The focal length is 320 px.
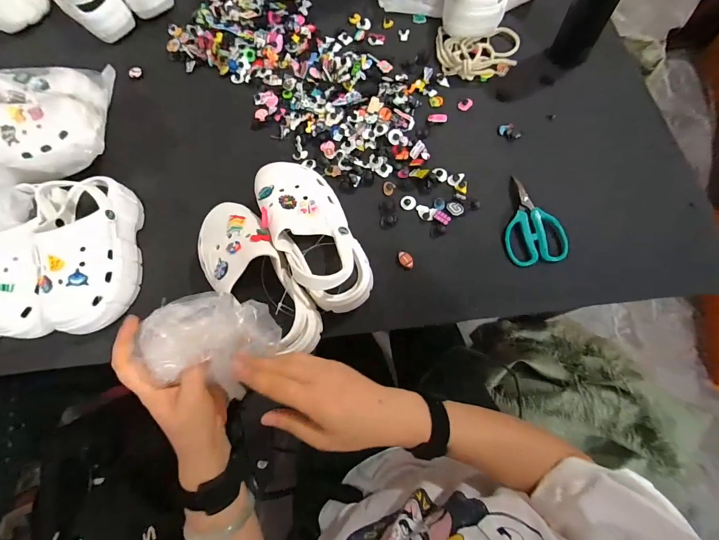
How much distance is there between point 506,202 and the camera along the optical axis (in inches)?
20.04

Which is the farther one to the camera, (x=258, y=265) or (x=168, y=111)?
(x=168, y=111)

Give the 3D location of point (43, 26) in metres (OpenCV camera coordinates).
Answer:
(-0.780, -0.600, 0.799)

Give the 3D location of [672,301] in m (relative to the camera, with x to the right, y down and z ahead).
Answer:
(1.073, 0.109, 1.108)

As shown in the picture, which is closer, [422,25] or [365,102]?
[365,102]

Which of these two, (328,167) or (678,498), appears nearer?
(328,167)

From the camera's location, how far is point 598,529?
26.0 centimetres

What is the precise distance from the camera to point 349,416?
0.29m

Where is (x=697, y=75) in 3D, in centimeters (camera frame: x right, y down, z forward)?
(147.6, -84.9, 141.4)

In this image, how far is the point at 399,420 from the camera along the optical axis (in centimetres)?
30.7

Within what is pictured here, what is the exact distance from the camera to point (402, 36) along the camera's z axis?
2.126ft

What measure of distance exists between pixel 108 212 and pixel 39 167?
0.21 m

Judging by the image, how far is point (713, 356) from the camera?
1250mm

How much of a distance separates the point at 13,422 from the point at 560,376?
1304mm

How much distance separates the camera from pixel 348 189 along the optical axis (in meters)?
0.55

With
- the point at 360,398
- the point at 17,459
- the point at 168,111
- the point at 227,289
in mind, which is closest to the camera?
the point at 360,398

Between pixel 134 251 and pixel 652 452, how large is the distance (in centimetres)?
113.6

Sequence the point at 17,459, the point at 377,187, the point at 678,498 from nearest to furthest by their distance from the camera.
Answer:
the point at 377,187 < the point at 17,459 < the point at 678,498

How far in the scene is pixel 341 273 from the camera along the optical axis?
39.9cm

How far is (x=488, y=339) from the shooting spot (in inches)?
35.58

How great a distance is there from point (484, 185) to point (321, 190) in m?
0.26

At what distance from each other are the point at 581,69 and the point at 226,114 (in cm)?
65.3

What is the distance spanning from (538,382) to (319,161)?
746mm
